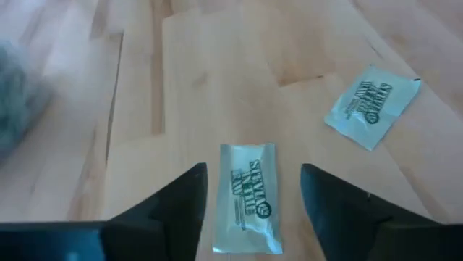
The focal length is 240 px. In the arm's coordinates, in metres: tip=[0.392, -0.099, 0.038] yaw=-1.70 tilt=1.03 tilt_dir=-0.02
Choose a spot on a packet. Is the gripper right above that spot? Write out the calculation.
Packet: pixel (247, 217)
Where the gripper would land: (259, 194)
Error right in the picture ~ -0.008 m
Error up in the picture ~ -0.011 m
Picture right, in the arm's axes = (cos(yaw), sin(yaw)) = (cos(-1.70), sin(-1.70)) = (-0.129, -0.992)
Picture up, in the arm's axes = (-sin(yaw), cos(yaw)) = (0.992, -0.129)
Move = error right * picture right + error up * picture up = -0.008 * (-0.129, -0.992) + (-0.011) * (0.992, -0.129) = (-0.010, 0.009) m
Target = tip + move = (0.392, -0.099) + (-0.010, 0.009) = (0.382, -0.090) m
Distance to move = sqrt((-0.010)**2 + 0.009**2) = 0.013 m
Lined up (within 0.02 m)? 0.013 < 0.02, so yes
